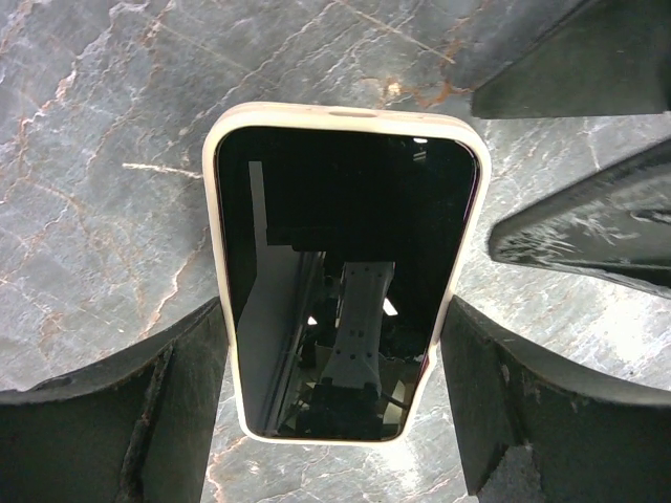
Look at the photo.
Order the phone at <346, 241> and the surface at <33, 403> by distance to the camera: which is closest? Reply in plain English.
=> The surface at <33, 403> is closer to the camera.
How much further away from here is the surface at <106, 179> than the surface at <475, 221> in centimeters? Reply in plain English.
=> 5.0 cm, approximately.
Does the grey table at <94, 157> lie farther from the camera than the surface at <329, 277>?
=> Yes.
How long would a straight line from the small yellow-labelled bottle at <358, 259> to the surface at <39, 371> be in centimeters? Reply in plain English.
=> I can't spot any small yellow-labelled bottle.
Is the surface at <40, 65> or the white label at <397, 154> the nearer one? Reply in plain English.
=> I don't see a white label.
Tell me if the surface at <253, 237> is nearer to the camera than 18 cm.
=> Yes.
